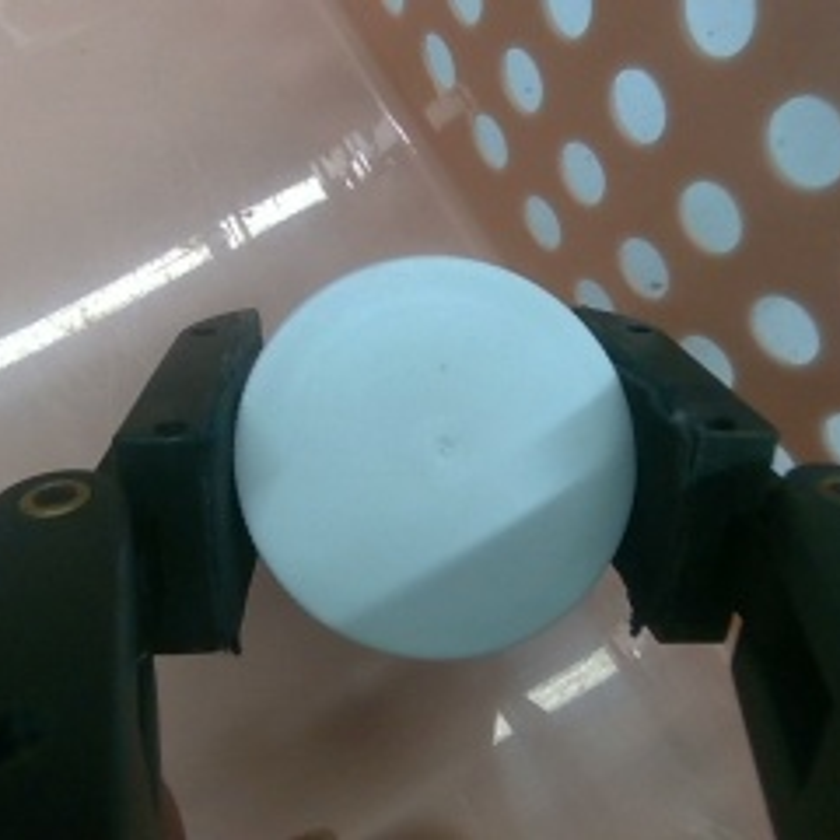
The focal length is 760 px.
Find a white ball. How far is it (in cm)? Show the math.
Pixel: (439, 460)
Endpoints: (236, 456), (635, 456)
Apparent span = 635 − 236 = 399 px
True span ≈ 3.7 cm
Depth = focal length × true span / apparent span = 760 × 3.7 / 399 = 7.0 cm
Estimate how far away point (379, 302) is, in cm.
7.2
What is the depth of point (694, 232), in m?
0.088
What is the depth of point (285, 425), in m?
0.071
